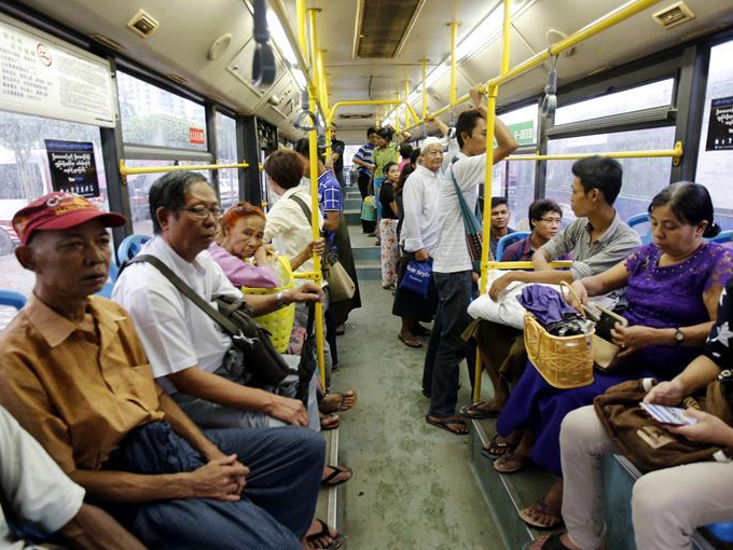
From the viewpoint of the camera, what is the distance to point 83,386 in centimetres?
134

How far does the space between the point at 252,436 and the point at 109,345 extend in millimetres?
640

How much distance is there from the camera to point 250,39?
12.9 ft

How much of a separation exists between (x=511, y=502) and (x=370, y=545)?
75 centimetres

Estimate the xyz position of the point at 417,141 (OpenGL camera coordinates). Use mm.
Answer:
(1298, 3405, -11357)

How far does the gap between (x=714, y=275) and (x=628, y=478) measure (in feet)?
3.10

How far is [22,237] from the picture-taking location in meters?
1.37

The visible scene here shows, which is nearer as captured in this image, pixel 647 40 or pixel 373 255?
pixel 647 40

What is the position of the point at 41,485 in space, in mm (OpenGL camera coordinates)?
(-811, -525, -1102)

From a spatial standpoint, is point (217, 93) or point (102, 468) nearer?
point (102, 468)

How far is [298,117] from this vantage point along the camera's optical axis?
264 centimetres

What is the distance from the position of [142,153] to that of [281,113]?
4752 mm

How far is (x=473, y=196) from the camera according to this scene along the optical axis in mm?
3184

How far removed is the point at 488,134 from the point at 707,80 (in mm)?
1551

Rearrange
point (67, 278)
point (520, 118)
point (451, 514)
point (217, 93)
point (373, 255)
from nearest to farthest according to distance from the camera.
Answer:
point (67, 278) < point (451, 514) < point (217, 93) < point (520, 118) < point (373, 255)

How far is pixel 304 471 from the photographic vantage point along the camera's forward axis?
5.72ft

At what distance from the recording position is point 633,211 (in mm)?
3926

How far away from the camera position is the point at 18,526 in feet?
3.63

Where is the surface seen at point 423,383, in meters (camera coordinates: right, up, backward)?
(0.47, -0.91, -3.73)

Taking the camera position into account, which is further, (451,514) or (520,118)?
(520,118)

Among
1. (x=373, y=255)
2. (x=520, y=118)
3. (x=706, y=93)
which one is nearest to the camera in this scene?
(x=706, y=93)

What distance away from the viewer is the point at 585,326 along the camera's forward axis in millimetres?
1997

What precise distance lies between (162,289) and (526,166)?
4.87 m
